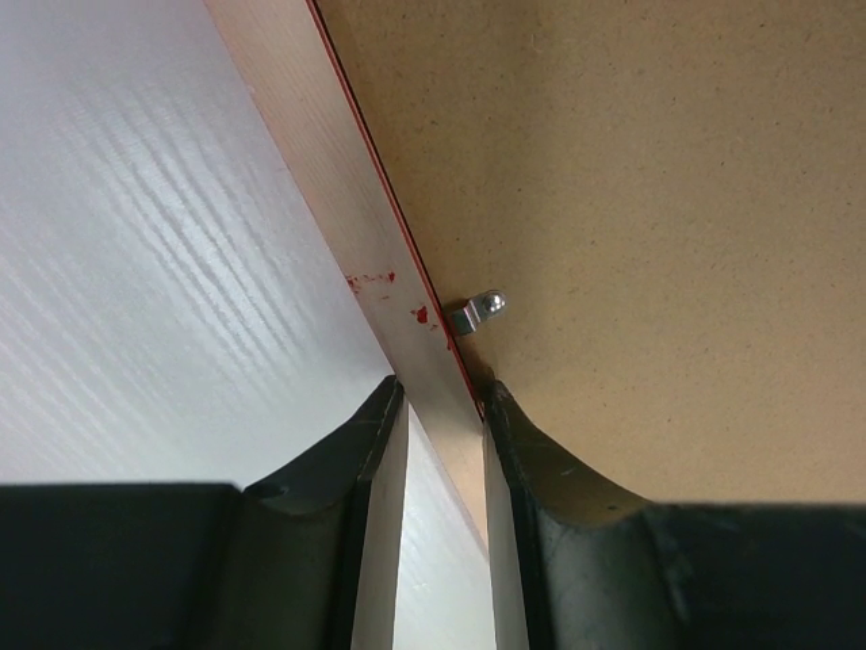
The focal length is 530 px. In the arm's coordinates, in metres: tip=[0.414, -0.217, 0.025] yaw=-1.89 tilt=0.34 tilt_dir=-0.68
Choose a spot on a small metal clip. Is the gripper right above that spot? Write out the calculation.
Small metal clip: at (489, 304)
Where the gripper would land: (439, 394)
Offset right in the image: about 0.014 m
Offset up in the image: about 0.026 m
Image right, in the arm's axes = (cos(yaw), sin(yaw)) = (cos(-1.89), sin(-1.89)) = (-0.314, -0.949)
Image up, in the arm's axes = (-sin(yaw), cos(yaw)) = (0.949, -0.314)
Move = offset right * image right + offset up * image up = 0.014 * (-0.314, -0.949) + 0.026 * (0.949, -0.314) = (0.020, -0.021) m
Target = tip + move = (0.414, -0.217) + (0.020, -0.021) = (0.434, -0.238) m
Length of the move = sqrt(0.020^2 + (-0.021)^2) = 0.029 m
Lined up (within 0.02 m)? 0.029 >= 0.02, so no
